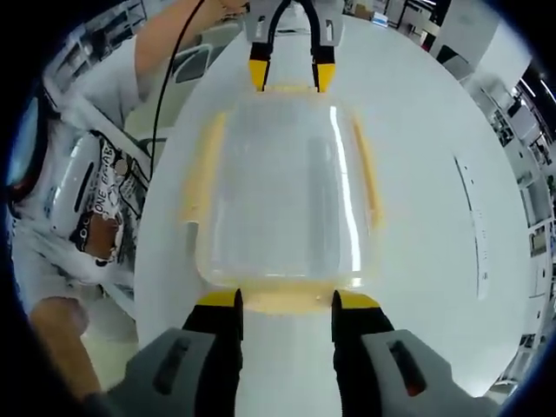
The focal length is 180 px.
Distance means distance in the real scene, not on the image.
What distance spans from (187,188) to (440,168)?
0.415m

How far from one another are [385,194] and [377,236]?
0.201 ft

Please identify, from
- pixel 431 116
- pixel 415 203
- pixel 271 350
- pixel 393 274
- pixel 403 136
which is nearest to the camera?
pixel 271 350

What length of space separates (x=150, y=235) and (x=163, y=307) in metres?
0.097

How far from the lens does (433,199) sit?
222 millimetres

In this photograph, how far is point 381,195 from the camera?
0.220m

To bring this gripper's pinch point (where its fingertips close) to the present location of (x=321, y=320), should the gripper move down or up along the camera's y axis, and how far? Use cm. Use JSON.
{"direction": "down", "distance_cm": 6.2}

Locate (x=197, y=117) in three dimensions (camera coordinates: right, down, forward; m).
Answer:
(-0.157, -0.162, 0.262)

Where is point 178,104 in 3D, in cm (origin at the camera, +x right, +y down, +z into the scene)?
(-45.5, -44.1, 56.7)

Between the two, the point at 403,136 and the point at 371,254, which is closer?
the point at 371,254

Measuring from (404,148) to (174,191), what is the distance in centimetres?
36.1

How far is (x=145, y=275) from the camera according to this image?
0.177m

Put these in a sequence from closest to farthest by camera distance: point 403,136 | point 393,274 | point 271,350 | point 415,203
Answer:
point 271,350 → point 393,274 → point 415,203 → point 403,136

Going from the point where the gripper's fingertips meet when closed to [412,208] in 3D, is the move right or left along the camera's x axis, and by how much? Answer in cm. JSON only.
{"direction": "right", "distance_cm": 16.3}

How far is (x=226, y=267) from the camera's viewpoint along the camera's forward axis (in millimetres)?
179

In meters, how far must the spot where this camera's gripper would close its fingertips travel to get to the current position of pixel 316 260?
0.062

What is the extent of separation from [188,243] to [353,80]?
0.437 m

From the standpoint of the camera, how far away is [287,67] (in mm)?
321

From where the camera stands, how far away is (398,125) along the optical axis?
0.884 feet

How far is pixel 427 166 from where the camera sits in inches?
9.54

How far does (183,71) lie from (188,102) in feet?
2.599

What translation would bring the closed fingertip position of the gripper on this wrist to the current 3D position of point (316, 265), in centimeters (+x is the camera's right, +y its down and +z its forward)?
(1.9, 0.2, 5.7)

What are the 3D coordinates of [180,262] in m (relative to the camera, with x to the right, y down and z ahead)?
(-0.129, 0.062, 0.186)

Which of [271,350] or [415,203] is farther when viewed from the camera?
[415,203]

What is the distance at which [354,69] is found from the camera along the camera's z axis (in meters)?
0.334

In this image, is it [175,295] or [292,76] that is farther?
[292,76]

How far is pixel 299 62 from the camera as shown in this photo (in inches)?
13.01
